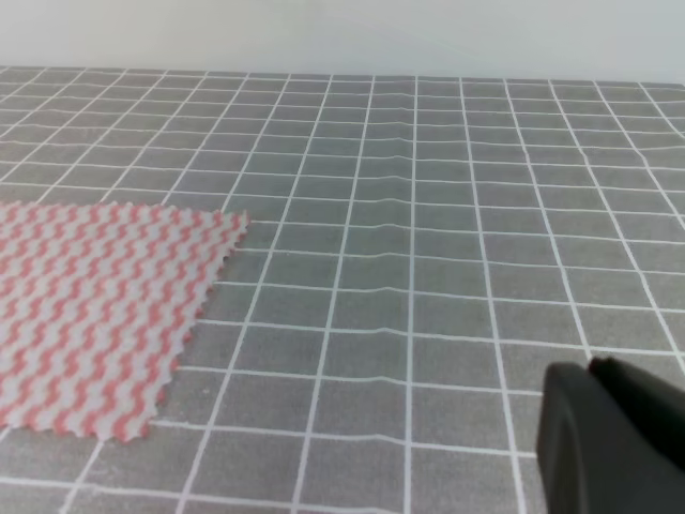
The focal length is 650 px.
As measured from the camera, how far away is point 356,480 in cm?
28.8

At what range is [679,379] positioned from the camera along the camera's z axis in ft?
1.117

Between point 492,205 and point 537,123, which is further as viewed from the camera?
point 537,123

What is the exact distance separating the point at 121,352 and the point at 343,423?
131 mm

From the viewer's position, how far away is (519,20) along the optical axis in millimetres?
693

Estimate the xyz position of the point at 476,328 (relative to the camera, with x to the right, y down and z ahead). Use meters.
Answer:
(0.084, 0.030, 0.376)

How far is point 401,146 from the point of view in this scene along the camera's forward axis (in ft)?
1.943

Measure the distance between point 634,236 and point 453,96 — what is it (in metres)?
0.298

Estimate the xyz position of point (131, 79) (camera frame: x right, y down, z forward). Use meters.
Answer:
(-0.228, -0.224, 0.749)

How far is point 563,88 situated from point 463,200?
0.290 metres

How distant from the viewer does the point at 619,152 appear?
0.573m

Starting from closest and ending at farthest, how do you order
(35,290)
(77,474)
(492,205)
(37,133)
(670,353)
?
(77,474) < (670,353) < (35,290) < (492,205) < (37,133)

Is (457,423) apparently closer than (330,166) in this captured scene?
Yes

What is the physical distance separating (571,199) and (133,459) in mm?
371

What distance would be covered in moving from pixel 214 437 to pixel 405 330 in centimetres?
12.6

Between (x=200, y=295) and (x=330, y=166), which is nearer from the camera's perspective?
(x=200, y=295)

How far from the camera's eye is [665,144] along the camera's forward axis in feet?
1.927

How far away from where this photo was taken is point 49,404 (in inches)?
12.86

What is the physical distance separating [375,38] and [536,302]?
0.437 meters

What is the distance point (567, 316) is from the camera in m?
0.385

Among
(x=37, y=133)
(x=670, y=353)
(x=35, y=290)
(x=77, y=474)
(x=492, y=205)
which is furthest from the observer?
(x=37, y=133)

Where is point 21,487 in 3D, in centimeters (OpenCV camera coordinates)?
(-13.4, 9.2, 28.4)

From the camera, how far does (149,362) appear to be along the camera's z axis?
1.157ft
